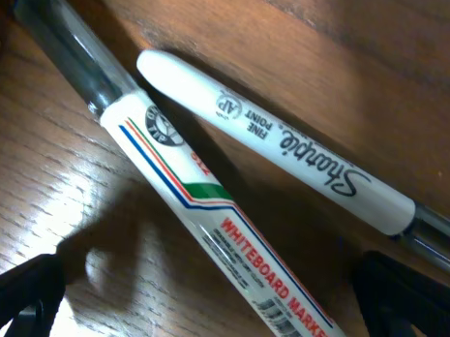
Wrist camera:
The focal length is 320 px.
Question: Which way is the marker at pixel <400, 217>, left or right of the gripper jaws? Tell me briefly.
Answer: To center on the marker at pixel <400, 217>, the arm must translate right.

